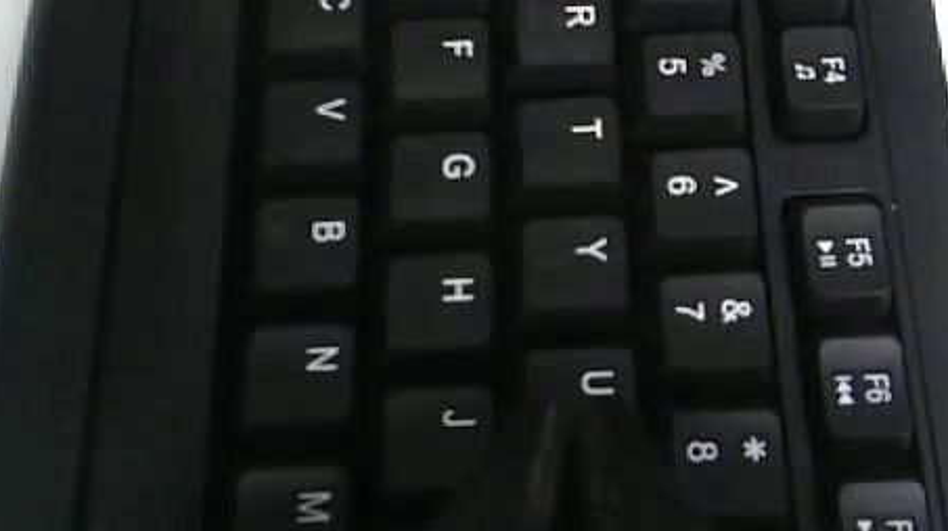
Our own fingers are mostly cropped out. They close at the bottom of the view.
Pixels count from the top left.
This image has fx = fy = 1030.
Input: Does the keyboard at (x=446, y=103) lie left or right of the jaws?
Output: left
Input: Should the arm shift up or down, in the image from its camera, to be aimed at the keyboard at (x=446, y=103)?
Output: up
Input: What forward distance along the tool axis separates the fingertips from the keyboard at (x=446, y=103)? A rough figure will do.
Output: about 5 cm
